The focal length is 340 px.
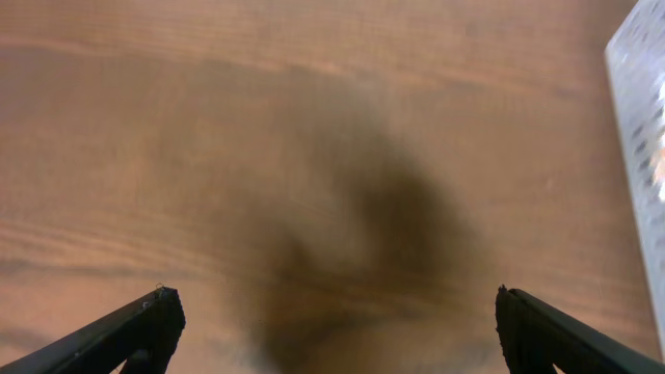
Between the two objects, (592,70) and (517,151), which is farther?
(592,70)

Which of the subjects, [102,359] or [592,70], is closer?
[102,359]

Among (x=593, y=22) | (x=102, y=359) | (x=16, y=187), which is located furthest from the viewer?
(x=593, y=22)

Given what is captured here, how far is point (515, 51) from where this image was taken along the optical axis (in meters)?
0.294

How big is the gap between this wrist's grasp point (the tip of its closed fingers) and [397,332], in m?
0.119

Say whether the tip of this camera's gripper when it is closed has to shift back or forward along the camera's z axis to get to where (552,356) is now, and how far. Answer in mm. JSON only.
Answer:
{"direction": "back", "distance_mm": 24}

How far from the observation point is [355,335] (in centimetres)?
19.7

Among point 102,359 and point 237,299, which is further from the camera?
point 237,299

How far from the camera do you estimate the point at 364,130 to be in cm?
26.1

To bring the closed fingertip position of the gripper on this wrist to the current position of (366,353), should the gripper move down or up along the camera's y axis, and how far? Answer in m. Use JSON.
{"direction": "down", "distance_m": 0.061}

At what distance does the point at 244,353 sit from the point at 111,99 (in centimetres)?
23.6

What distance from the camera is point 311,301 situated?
0.206m

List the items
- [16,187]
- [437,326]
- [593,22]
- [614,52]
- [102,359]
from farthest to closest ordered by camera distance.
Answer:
[593,22] → [614,52] → [16,187] → [437,326] → [102,359]

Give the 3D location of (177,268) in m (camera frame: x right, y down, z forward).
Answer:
(-0.102, 0.052, 0.217)

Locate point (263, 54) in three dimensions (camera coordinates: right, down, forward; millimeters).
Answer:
(-64, -119, 300)

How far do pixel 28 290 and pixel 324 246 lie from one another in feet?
0.625

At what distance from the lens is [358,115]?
0.267 metres

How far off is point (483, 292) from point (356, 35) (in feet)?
0.782

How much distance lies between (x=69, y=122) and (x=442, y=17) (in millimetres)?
339

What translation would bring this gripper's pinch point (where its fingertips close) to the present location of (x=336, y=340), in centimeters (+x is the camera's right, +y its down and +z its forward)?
(0.1, 5.5, 10.0)

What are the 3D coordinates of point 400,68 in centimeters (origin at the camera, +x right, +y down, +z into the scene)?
(5.6, -10.2, 28.9)

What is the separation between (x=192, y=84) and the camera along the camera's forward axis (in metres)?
0.287

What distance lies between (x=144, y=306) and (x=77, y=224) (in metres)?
0.203

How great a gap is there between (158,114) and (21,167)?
0.107 meters

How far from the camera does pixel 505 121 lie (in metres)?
0.261

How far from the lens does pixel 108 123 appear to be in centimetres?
27.1

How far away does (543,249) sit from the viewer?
0.215m
